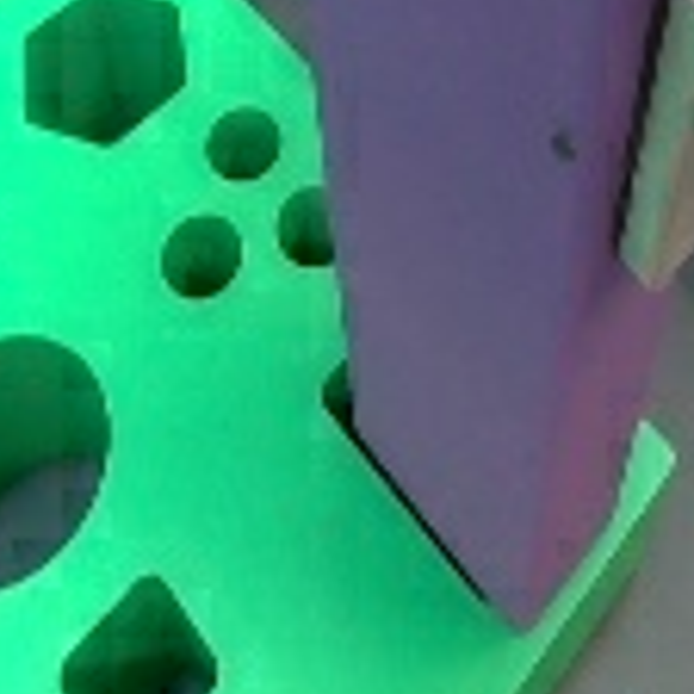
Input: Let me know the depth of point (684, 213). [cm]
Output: about 12.6 centimetres
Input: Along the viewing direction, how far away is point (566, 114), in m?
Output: about 0.115 metres
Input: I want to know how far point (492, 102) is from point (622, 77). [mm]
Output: about 21 millimetres
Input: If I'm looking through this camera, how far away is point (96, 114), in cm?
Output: about 34.2 centimetres
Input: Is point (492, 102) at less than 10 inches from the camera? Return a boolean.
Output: true
